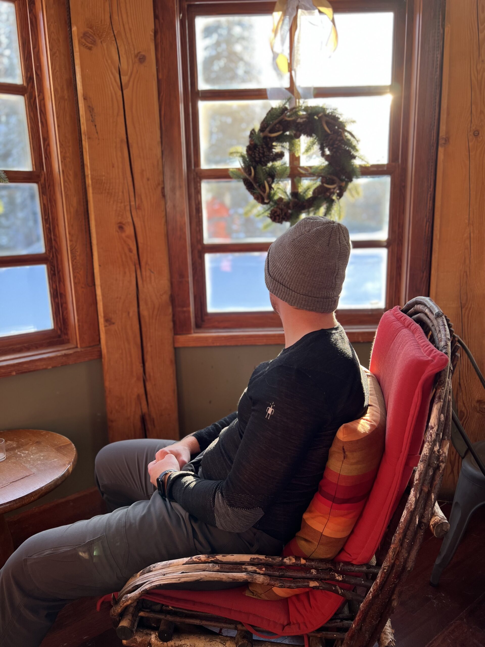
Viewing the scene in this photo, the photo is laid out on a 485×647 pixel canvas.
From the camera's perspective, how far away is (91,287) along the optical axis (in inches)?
84.9

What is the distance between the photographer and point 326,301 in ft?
3.84

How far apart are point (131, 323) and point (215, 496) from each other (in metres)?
1.16

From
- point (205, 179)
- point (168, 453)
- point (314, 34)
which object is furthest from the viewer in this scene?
point (205, 179)

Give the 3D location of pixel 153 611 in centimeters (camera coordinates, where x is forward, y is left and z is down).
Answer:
(120, 22, 72)

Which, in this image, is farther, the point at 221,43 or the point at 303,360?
the point at 221,43

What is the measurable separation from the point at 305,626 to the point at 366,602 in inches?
9.2

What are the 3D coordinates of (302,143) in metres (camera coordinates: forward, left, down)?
(2.15, -0.27, -0.80)

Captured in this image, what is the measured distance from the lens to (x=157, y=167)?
2.05m

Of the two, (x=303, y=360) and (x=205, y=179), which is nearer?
(x=303, y=360)

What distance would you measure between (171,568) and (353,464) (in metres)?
0.48

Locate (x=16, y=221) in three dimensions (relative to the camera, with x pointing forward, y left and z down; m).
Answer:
(2.07, 0.97, -0.44)

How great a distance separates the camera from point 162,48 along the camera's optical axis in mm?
2000

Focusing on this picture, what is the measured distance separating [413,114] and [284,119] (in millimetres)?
607

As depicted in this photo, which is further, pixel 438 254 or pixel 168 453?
pixel 438 254

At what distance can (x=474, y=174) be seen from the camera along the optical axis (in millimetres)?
2064

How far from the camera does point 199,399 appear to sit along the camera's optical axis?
7.70 feet

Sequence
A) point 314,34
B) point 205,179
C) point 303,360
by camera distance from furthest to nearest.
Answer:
1. point 205,179
2. point 314,34
3. point 303,360

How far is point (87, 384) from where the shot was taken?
87.1 inches

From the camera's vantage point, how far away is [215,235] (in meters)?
2.30

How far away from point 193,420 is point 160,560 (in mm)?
1163

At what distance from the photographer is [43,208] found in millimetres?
2111

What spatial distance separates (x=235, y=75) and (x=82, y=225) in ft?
3.13
